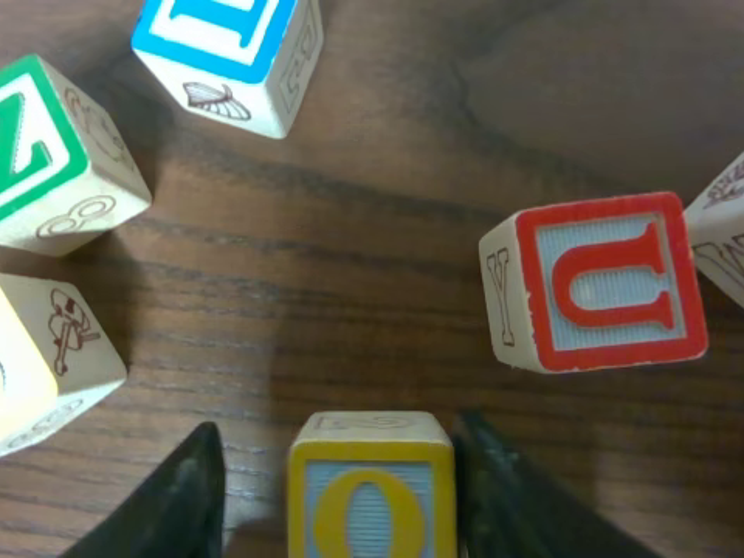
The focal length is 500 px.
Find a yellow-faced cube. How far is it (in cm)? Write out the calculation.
Position in the image: (371, 473)
Edges: (289, 485), (454, 485)
Size in pixels = 454 - 289 = 165 px
Real size ≈ 2.9 cm
Distance = focal length × real size / size in pixels = 500 × 2.9 / 165 = 8.8 cm
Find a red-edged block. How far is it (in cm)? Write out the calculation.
Position in the image: (592, 293)
Edges: (582, 201), (602, 367)
Size in pixels = √((602 - 582)² + (367 - 201)²) = 167 px
Real size ≈ 3.0 cm
Distance = focal length × real size / size in pixels = 500 × 3.0 / 167 = 9.0 cm
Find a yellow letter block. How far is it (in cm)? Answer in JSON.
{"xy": [3, 363], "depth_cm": 9.6}
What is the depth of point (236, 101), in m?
0.110
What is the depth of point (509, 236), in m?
0.095
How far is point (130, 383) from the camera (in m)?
0.125
